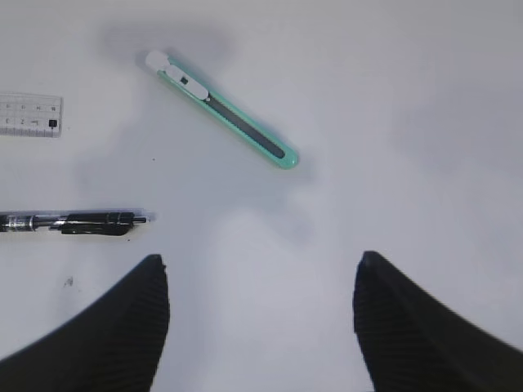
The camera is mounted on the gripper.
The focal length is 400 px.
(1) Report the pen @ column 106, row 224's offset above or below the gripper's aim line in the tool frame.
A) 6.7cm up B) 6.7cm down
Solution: B)
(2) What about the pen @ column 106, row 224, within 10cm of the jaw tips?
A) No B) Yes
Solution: A)
